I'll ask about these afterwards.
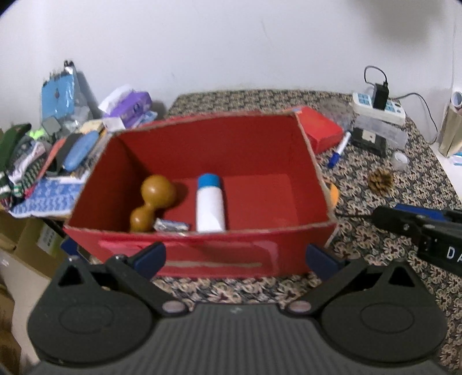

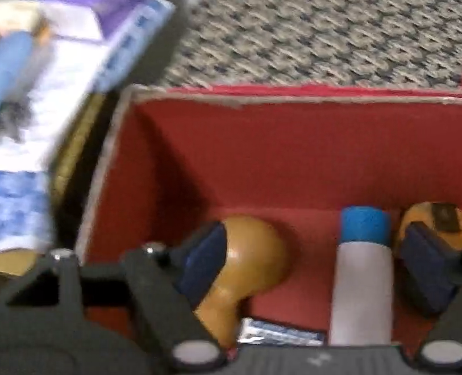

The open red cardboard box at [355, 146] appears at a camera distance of 26.4 cm.
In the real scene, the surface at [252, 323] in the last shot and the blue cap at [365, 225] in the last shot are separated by 10.9 cm, point to point.
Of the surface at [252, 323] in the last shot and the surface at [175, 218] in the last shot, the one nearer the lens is the surface at [252, 323] in the last shot.
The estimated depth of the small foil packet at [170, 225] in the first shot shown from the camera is 31.7 cm.
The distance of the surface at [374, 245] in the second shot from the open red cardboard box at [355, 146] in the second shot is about 7.5 cm.
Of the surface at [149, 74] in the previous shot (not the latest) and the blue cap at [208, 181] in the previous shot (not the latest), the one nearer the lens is the blue cap at [208, 181] in the previous shot (not the latest).
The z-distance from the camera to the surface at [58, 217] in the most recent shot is 37.7 cm.
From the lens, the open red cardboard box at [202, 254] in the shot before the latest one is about 20.4 cm away.
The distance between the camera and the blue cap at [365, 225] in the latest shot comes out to 29.7 cm.
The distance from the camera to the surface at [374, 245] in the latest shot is 28.8 cm.
